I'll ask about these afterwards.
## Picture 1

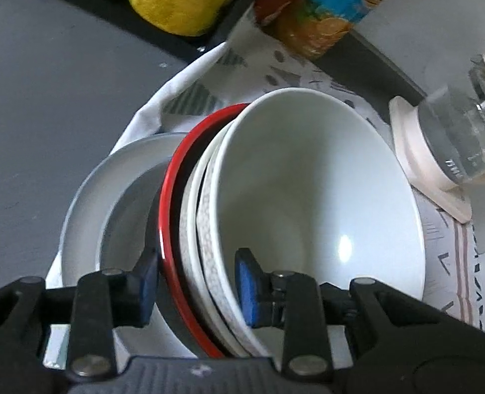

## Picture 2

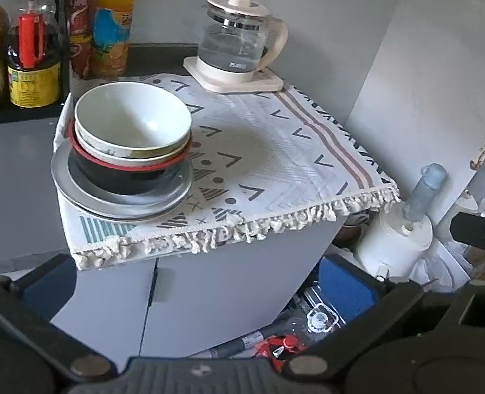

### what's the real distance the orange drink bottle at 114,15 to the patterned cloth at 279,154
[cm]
43.2 cm.

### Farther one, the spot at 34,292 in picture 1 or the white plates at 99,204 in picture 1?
The white plates at 99,204 in picture 1.

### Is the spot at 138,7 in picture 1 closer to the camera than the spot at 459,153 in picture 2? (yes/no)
Yes.

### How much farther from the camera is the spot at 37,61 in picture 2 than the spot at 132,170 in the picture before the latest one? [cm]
29.2 cm.

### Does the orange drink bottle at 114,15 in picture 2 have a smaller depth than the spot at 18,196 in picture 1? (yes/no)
No.

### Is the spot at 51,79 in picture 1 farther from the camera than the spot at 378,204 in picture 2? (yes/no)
No.

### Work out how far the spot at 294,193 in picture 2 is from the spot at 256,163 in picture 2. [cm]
8.9 cm.

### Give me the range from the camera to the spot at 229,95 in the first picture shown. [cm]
37.7 cm.

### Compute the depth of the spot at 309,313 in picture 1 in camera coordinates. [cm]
8.5 cm.

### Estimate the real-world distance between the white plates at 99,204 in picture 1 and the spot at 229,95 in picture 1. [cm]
20.6 cm.

